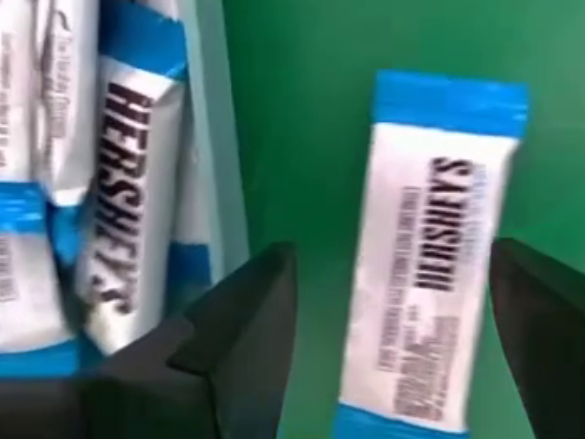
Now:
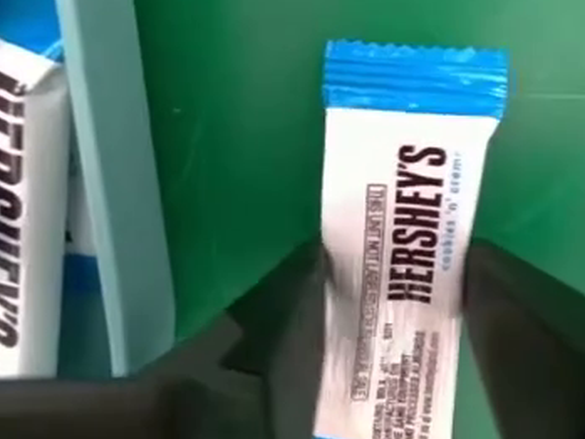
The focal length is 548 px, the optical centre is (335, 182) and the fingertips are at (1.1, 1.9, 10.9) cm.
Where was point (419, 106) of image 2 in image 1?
[453, 126]
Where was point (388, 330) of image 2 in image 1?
[413, 313]
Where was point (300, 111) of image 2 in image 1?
[355, 126]
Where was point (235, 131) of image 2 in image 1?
[301, 141]
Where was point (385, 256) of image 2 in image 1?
[414, 248]
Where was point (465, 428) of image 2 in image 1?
[479, 406]
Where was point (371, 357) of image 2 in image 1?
[396, 336]
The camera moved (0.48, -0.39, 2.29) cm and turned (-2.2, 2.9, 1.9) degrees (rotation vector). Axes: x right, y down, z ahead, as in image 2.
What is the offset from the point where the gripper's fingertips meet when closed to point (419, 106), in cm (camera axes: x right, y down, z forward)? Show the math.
Same point in image 1: (453, 126)
Lens distortion: small
Corrected for the turn = (453, 126) rotated by (2.2, -2.9, -1.9) degrees = (423, 102)
Disparity in x = 423 - 419 = 4 px, too small to triangulate
Depth ~ 9.8 cm
Right of the camera = (x - centre x) * depth / focal length = (419 - 335) * 9.8 / 548 = 1.5 cm
Down from the camera = (y - centre y) * depth / focal length = (106 - 182) * 9.8 / 548 = -1.4 cm
Offset = (right, down, depth) - fingertips = (1.5, -1.4, 9.8) - (1.1, 1.9, 10.9) = (0.4, -3.3, -1.1) cm
Between the fingers? no
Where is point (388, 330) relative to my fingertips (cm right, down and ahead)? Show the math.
Same point in image 1: (413, 313)
Lens distortion: small
Corrected for the turn = (413, 313) rotated by (2.2, -2.9, -1.9) degrees = (388, 288)
Disparity in y = 288 - 330 = -42 px
Pixels from centre = 288 - 182 = 106 px
Depth = (focal length * move down - pixels from centre * move ahead) / disparity = (548 * (-0.39) - 106 * 2.29) / (-42) = (-213.72 - 242.74) / (-42) = -456.46 / (-42) = 10.9 cm
Right of the camera = (x - centre x) * depth / focal length = (388 - 335) * 10.9 / 548 = 1.1 cm
Down from the camera = (y - centre y) * depth / focal length = (330 - 182) * 10.9 / 548 = 2.9 cm
Offset = (right, down, depth) - fingertips = (1.1, 2.9, 10.9) - (1.1, 1.9, 10.9) = (0.0, 1.0, 0.0) cm
Between the fingers? maybe
